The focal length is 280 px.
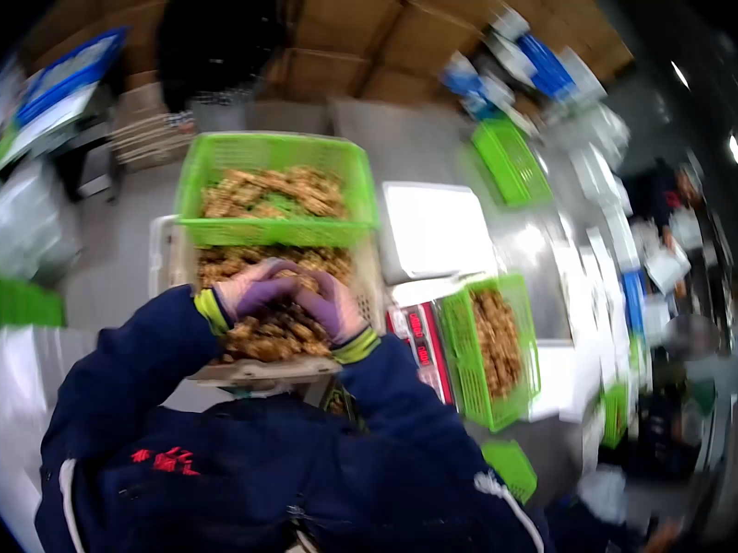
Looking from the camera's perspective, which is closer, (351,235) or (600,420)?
(351,235)

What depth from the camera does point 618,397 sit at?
3.174ft

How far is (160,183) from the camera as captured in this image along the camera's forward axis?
3.852 ft

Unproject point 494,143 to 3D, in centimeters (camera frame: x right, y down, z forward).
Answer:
(46.9, -51.2, 90.9)

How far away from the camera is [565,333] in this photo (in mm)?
977

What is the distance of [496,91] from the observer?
6.188 feet

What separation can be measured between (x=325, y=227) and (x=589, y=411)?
146.6 cm

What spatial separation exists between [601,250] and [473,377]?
143.0cm

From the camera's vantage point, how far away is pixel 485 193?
0.991 metres

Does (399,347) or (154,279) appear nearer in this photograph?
(399,347)

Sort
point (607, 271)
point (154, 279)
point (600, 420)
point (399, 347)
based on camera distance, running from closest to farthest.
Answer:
point (399, 347) < point (154, 279) < point (600, 420) < point (607, 271)

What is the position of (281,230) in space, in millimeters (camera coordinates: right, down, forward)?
(-163, -87, 510)

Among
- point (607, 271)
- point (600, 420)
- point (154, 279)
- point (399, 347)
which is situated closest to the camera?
point (399, 347)

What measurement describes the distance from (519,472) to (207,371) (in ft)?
2.644

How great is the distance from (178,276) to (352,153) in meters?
0.415

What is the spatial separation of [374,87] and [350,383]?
196.2 centimetres

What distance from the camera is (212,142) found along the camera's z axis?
0.477 meters

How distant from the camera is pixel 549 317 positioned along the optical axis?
97.7 cm

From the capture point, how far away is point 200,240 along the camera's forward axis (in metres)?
0.460

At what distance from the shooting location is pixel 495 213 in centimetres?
99.5

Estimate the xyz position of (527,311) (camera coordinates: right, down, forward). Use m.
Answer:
(0.413, 0.087, 0.655)

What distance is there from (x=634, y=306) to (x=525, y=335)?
1.494m

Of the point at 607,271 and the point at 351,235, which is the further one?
the point at 607,271
